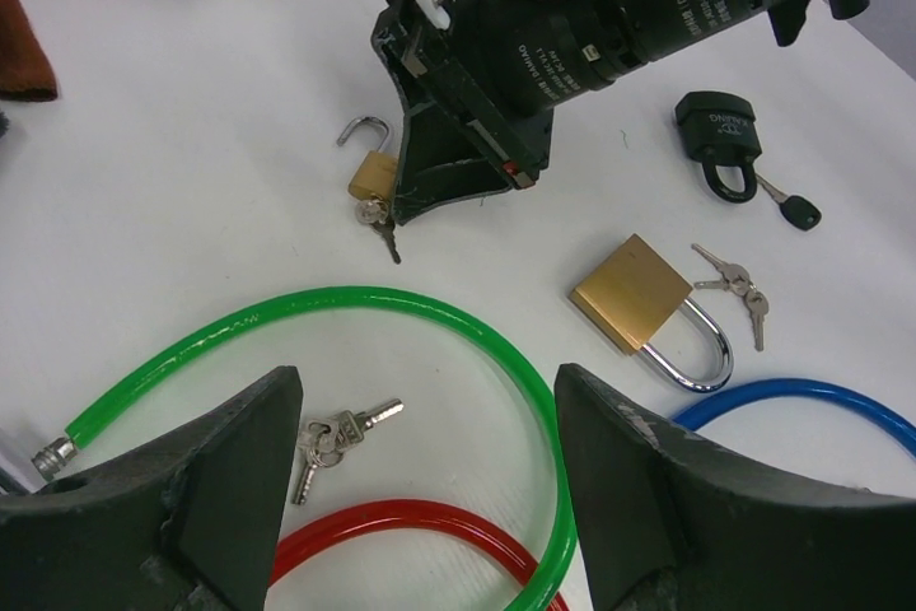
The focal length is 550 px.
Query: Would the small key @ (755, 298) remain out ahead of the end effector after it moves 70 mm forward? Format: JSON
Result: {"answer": true}
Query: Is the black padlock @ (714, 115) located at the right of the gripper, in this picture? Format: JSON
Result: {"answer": true}
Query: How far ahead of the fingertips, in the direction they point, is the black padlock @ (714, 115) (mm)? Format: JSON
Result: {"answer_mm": 282}
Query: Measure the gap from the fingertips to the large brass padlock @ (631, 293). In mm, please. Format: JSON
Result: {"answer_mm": 210}
